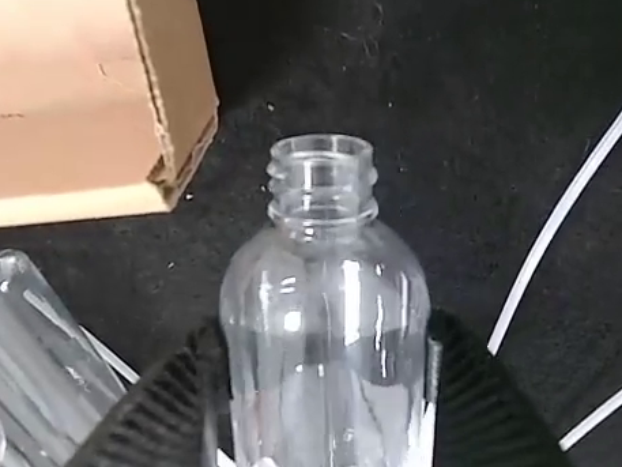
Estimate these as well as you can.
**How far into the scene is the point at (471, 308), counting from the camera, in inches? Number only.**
7.3

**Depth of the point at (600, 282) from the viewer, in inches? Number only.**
7.0

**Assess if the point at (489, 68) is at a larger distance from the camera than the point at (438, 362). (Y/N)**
Y

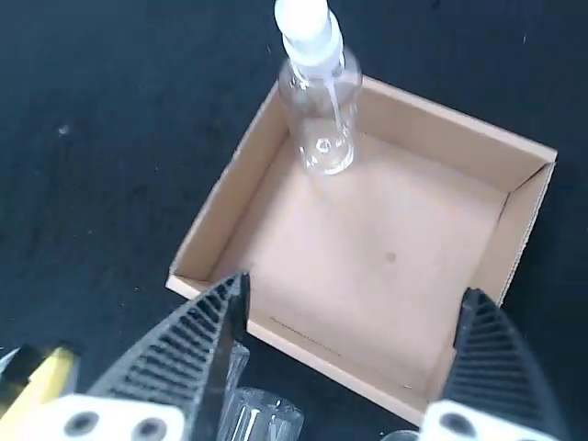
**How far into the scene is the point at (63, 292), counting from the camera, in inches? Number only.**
11.6

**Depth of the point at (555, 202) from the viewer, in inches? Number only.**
9.9

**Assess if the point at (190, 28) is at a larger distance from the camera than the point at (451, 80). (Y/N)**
Y

